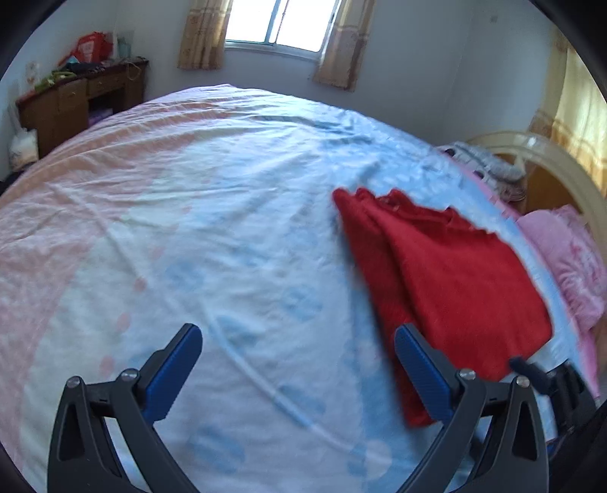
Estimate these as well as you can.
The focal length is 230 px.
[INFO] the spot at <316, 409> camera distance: 4.5in
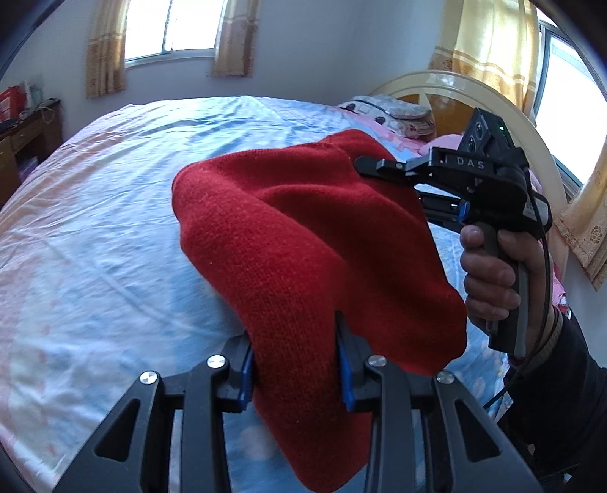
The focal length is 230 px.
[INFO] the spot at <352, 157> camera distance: 7.0in
